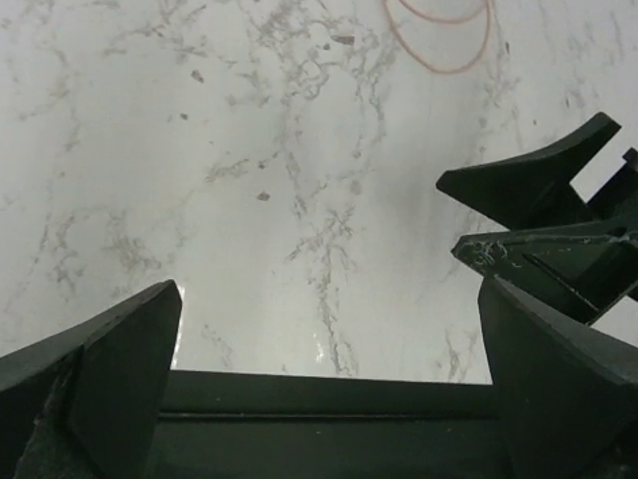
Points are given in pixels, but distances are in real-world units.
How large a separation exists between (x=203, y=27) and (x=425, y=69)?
0.235 meters

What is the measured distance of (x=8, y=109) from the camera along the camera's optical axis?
0.332m

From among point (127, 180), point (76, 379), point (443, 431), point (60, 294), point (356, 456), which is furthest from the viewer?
point (443, 431)

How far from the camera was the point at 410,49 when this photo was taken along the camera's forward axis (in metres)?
0.520

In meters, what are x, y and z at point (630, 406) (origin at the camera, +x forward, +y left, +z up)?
(0.074, -0.044, -0.024)

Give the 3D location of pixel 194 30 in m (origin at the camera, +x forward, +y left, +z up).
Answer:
(0.399, 0.094, 0.159)

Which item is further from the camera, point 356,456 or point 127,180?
point 356,456

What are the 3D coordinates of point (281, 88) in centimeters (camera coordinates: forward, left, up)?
(43.8, 3.1, 12.6)

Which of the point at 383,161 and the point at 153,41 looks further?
the point at 383,161

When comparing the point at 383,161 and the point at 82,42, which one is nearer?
the point at 82,42

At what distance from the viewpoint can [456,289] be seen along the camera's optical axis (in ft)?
1.794

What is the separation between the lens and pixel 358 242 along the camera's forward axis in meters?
0.479

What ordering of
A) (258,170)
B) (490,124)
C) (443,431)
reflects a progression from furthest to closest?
1. (490,124)
2. (443,431)
3. (258,170)

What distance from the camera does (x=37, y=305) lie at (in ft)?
1.111

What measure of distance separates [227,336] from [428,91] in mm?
314

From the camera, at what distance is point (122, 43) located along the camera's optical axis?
1.213ft

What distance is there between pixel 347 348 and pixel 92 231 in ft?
0.766

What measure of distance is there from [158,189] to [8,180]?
9.3 cm

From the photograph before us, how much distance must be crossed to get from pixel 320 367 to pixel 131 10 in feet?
1.033

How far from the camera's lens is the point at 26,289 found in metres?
0.336

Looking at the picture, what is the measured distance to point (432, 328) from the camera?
1.729ft

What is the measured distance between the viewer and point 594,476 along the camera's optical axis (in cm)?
8.4

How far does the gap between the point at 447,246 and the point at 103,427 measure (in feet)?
1.549
